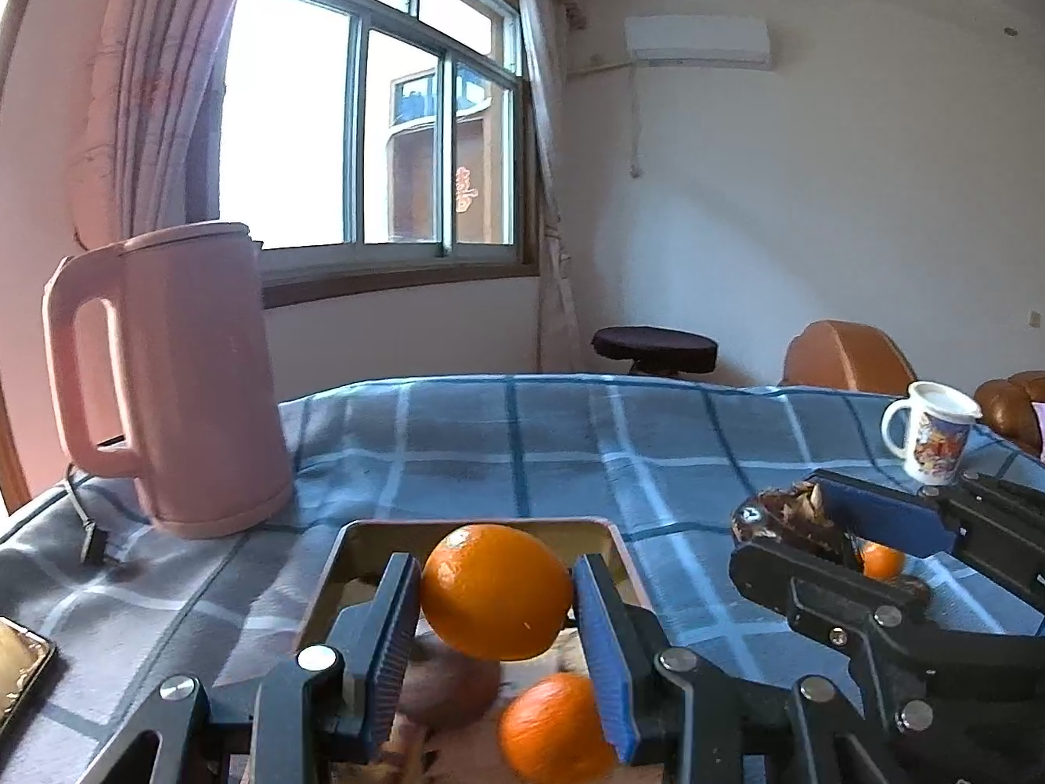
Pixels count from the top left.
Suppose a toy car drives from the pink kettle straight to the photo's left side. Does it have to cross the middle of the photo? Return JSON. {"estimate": "no"}
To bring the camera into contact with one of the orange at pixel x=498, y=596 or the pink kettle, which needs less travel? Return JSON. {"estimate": "the orange"}
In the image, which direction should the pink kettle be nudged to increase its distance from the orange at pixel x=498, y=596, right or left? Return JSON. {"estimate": "left"}
